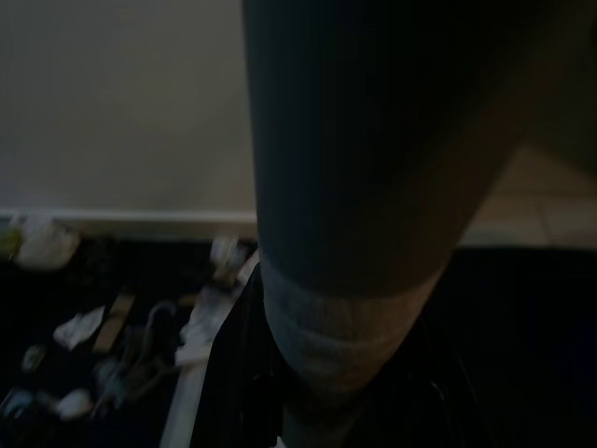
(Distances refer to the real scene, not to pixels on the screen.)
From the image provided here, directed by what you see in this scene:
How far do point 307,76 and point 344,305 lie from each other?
0.111ft

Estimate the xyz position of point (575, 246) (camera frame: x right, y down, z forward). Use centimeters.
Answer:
(60.8, 5.1, 83.3)

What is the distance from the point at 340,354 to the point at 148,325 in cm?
82.8

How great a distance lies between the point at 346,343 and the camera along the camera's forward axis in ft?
0.195

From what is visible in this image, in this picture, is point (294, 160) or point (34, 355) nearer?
point (294, 160)

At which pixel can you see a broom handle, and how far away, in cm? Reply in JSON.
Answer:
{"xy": [346, 308], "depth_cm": 5.9}

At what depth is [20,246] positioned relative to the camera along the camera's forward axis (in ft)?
2.770

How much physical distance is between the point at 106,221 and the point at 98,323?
23.3 centimetres

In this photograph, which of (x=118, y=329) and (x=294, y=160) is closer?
(x=294, y=160)

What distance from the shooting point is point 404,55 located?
1.61 inches

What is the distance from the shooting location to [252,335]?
2.58 inches

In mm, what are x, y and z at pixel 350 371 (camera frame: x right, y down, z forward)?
(8, 25, 63)

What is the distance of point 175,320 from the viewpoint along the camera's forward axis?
80.2 centimetres

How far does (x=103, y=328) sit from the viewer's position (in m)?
0.800

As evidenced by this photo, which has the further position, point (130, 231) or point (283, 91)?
point (130, 231)

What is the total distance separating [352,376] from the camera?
0.212 ft

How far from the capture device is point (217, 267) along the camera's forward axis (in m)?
0.851

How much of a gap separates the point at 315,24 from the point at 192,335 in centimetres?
80.9
